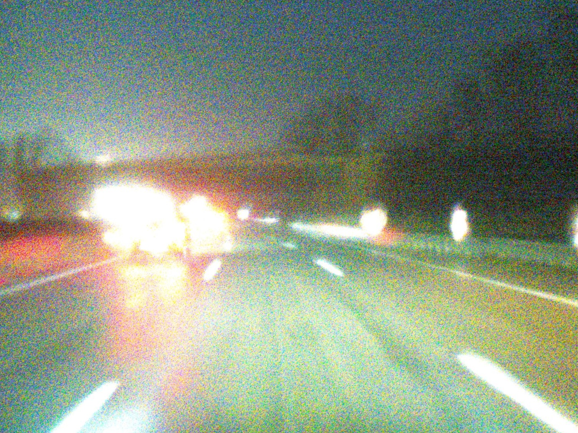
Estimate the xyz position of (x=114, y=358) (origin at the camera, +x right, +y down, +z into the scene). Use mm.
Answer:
(-1945, 1504, 7252)

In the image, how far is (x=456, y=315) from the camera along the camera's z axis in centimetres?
1075

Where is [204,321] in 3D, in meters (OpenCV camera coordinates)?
(-1.31, 1.55, 10.11)

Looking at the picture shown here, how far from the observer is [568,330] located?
9240mm

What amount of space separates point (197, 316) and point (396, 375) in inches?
185

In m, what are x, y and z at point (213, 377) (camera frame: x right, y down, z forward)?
(-0.74, 1.51, 6.39)

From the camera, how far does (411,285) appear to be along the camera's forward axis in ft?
51.5

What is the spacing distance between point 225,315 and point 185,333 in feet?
5.32

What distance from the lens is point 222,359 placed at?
7287 mm

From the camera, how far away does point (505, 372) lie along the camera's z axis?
6.58 metres

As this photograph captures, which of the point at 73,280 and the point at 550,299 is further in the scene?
the point at 73,280

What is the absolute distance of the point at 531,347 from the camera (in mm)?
8213

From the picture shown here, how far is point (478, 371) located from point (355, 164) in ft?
175

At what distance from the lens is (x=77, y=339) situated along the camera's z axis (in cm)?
834

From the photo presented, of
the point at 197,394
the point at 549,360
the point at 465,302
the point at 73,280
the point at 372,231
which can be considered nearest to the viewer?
the point at 197,394

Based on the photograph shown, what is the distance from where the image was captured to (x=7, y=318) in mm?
9836

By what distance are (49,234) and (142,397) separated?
1656 centimetres

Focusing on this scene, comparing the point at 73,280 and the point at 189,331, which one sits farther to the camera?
the point at 73,280

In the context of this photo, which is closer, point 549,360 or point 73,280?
point 549,360

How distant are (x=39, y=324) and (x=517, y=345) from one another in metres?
6.64

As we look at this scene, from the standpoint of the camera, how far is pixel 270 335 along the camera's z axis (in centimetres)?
871

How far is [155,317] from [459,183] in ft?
72.3

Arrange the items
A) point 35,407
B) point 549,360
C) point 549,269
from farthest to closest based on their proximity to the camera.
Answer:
point 549,269, point 549,360, point 35,407
